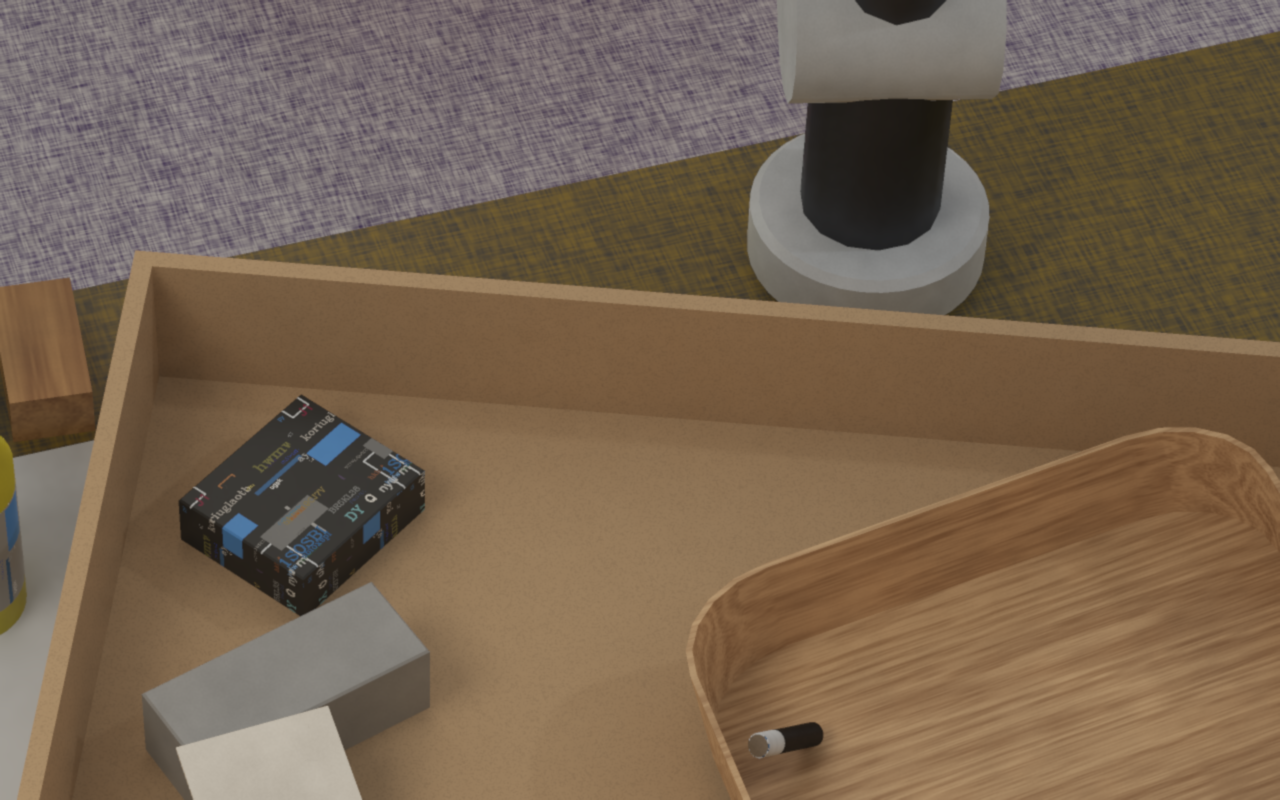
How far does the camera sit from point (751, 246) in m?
2.14

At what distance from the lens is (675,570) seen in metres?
2.02

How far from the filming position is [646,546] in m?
2.03

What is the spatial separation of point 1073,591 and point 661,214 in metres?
0.32

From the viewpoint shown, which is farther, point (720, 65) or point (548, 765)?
point (720, 65)

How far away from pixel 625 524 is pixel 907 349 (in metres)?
0.15

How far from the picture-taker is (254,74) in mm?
3199

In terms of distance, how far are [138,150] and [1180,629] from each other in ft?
4.47

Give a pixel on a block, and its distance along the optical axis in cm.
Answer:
(295, 677), 192.1 cm

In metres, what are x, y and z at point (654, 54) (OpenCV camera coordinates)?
(0.010, -0.243, 3.226)

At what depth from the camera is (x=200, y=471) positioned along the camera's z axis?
2.05 metres

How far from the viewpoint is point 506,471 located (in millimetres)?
2055

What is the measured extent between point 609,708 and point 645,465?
141mm

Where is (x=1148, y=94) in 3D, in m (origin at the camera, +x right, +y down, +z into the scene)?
(0.248, -0.149, 2.240)

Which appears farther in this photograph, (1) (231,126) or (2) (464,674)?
(1) (231,126)

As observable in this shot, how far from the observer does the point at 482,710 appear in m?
1.96

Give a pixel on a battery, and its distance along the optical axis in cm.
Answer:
(785, 739), 190.2 cm

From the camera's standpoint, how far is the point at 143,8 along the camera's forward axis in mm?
3241

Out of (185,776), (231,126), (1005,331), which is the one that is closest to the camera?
(185,776)
